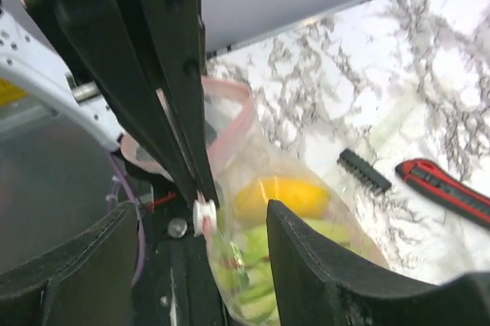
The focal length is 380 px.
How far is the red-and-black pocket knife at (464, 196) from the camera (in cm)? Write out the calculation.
Actual size ≈ 3.2 cm
Edge pixels: (455, 212), (470, 188)
Size in the image = sqrt((470 - 455)^2 + (212 - 188)^2) = 28 px
Depth = focal length * actual size / size in the image = 380 * 3.2 / 28 = 43.4 cm
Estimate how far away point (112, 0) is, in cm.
13.6
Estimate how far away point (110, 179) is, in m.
0.65
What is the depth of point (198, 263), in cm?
52.1
